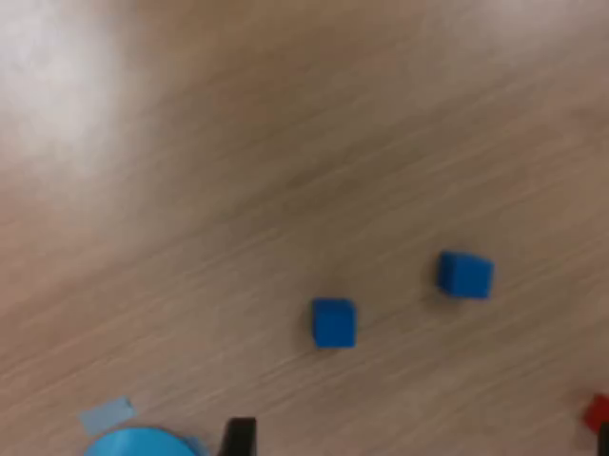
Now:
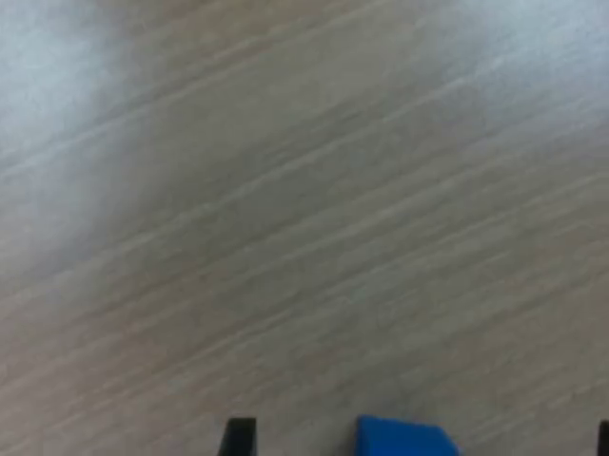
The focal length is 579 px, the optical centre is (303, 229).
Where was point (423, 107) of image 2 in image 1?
[480, 106]
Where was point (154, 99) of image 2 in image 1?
[352, 99]
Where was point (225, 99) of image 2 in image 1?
[386, 99]
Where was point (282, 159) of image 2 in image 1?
[412, 130]
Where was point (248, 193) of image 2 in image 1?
[395, 147]
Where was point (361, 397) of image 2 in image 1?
[442, 243]
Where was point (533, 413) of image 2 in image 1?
[517, 251]
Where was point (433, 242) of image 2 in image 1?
[480, 172]
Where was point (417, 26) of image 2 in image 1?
[480, 65]
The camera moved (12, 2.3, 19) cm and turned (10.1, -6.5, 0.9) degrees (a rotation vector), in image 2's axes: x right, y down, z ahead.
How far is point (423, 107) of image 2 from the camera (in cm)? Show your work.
Match in image 1: (480, 106)
Lens distortion: small
With the camera's turn undone = (480, 106) rotated by (-10.1, 6.5, -0.9) degrees = (549, 204)
Parallax in x = 549 - 423 = 126 px
Pixels from centre = 549 - 303 = 246 px
Depth = (focal length · move right - pixels from centre · move ahead) / parallax = (579 · 12 - 246 · 19) / 126 = (6948 - 4674) / 126 = 2274 / 126 = 18.0 cm
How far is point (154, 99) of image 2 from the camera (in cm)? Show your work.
Match in image 1: (352, 99)
Lens distortion: small
With the camera's turn undone = (352, 99) rotated by (-10.1, 6.5, -0.9) degrees = (416, 201)
Parallax in x = 416 - 154 = 262 px
Pixels from centre = 416 - 303 = 113 px
Depth = (focal length · move right - pixels from centre · move ahead) / parallax = (579 · 12 - 113 · 19) / 262 = (6948 - 2147) / 262 = 4801 / 262 = 18.3 cm
